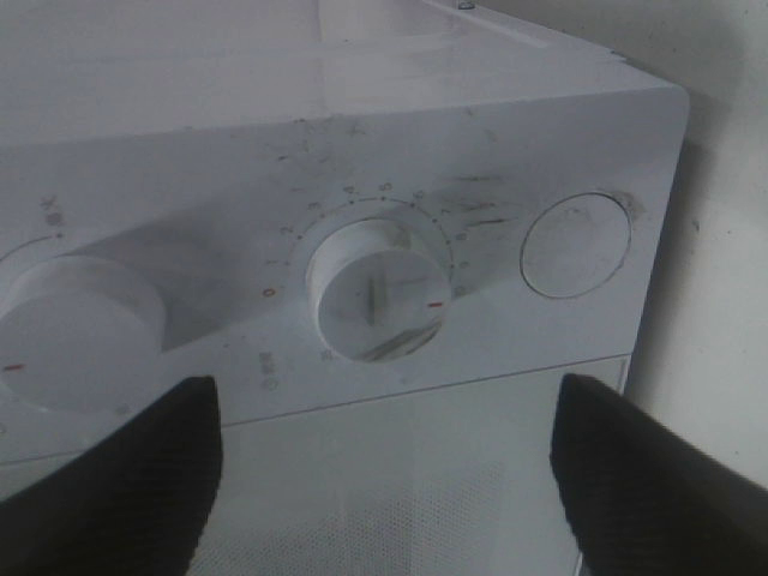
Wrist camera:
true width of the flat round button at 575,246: 35 millimeters
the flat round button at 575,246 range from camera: 180 millimeters
